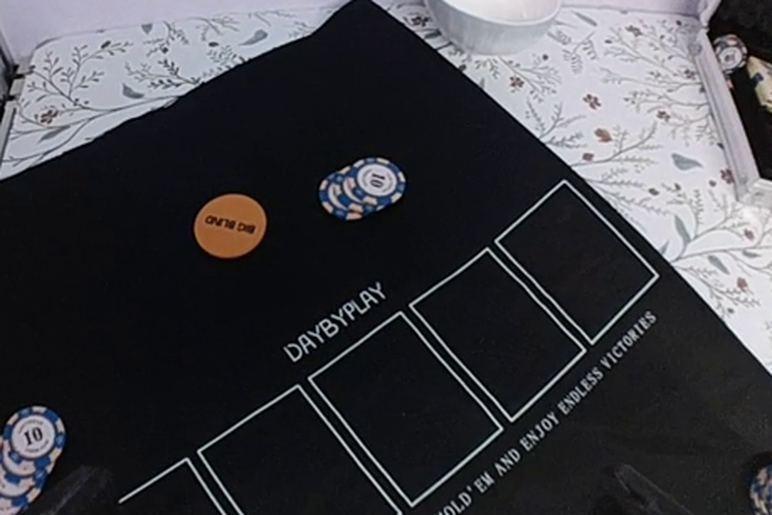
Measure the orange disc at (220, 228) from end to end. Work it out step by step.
Real size ≈ 4.8 cm
Opposite edges: (195, 235), (265, 217)
Size in the image = √((265 − 195)² + (235 − 217)²) = 72 px
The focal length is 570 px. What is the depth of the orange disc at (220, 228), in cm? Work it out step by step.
Depth = focal length × real size / size in the image = 570 × 4.8 / 72 = 38.0 cm
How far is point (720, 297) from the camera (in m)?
0.366
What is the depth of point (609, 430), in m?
0.309
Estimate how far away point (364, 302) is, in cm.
35.1
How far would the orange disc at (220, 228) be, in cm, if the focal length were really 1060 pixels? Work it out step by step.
Depth = focal length × real size / size in the image = 1060 × 4.8 / 72 = 70.7 cm
